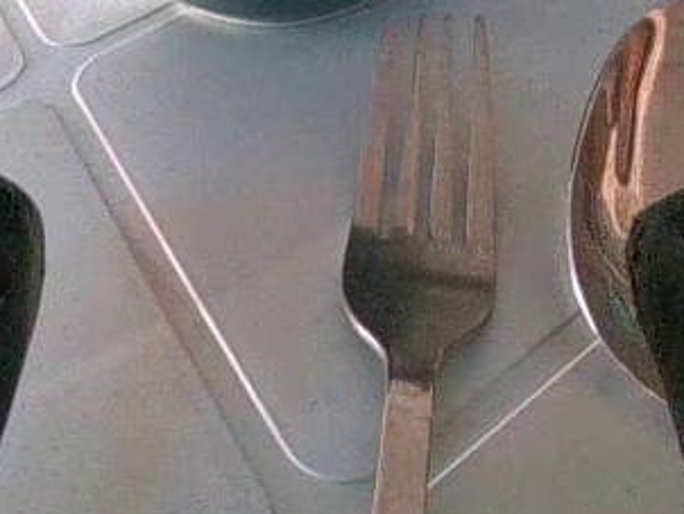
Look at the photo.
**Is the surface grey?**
Yes, it's grey.

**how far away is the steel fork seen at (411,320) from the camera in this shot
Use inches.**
5.1 inches.

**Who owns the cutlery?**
Can't tell from the photo.

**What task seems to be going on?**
The gripper seems to be handling or sorting cutlery on a grey surface.

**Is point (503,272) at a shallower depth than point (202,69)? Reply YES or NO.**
YES.

